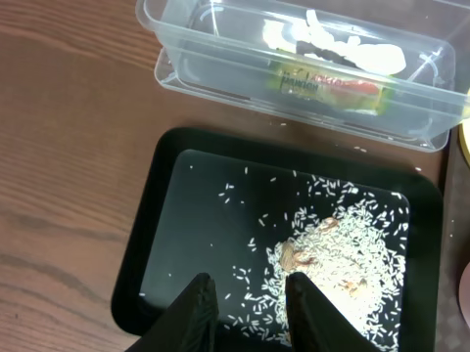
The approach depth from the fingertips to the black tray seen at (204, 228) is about 19.2 centimetres.
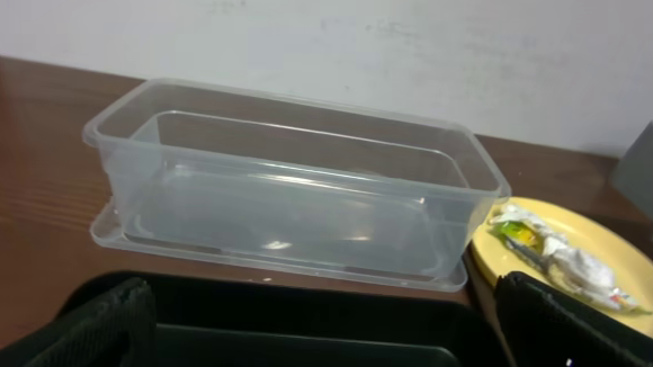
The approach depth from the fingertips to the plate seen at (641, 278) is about 19.3 centimetres.
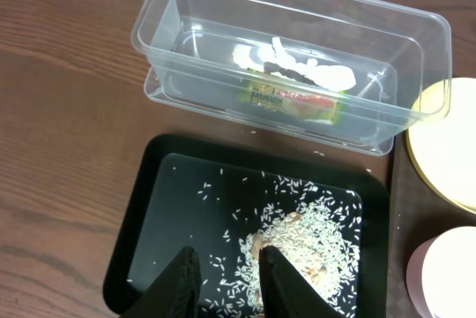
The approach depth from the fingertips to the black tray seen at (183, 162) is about 24.2 centimetres.
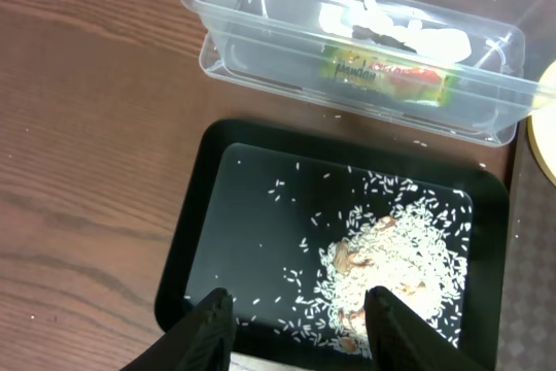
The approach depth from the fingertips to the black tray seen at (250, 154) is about 23.8 centimetres.
